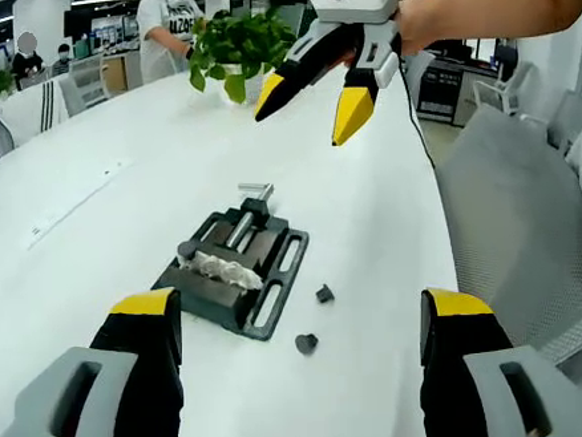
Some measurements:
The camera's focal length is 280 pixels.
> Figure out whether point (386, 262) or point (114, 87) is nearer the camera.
point (386, 262)
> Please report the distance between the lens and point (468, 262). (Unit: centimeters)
30.7
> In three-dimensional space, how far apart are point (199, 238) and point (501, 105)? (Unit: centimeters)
247.9
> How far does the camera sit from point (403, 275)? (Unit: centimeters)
29.8
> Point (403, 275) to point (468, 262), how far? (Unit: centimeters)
9.9
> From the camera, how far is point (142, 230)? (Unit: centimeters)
35.2
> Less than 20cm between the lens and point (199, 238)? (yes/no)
no
